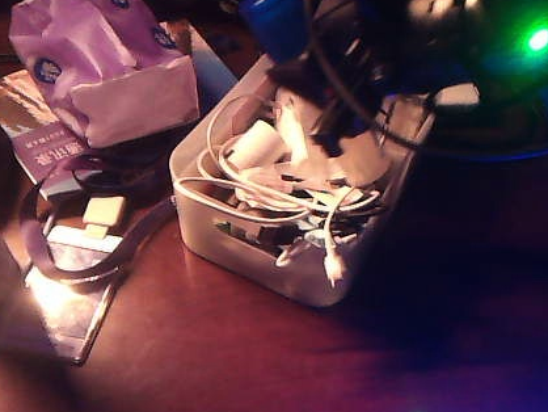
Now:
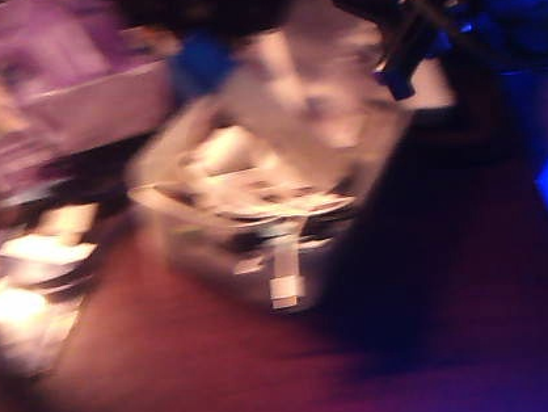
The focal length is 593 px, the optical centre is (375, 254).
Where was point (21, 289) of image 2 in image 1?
[49, 279]
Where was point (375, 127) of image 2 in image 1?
[403, 123]
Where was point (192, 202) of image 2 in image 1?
[222, 196]
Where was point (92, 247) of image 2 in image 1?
[119, 239]
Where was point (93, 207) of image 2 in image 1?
[122, 200]
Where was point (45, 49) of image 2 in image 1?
[72, 43]
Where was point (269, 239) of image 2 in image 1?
[298, 233]
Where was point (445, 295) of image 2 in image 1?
[471, 292]
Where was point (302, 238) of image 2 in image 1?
[331, 232]
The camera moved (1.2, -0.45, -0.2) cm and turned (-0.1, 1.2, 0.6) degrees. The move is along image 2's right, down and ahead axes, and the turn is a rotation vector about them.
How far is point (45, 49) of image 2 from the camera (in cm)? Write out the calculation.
In image 1: (72, 43)
Lens distortion: small
Corrected for the turn = (72, 43) rotated by (0.1, -1.2, -0.6) degrees = (54, 43)
Disparity in x = 54 - 45 = 9 px, too small to triangulate
Depth by eye: about 46.2 cm
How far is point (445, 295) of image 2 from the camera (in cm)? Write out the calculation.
In image 1: (471, 292)
Lens distortion: small
Corrected for the turn = (471, 292) rotated by (0.1, -1.2, -0.6) degrees = (459, 290)
Disparity in x = 459 - 445 = 14 px
Pixels from centre = 459 - 375 = 84 px
Depth = (focal length * move right - pixels from centre * move ahead) / disparity = (593 * 1.2 - 84 * (-0.2)) / 14 = (711.6 - (-16.8)) / 14 = 728.4 / 14 = 52.0 cm
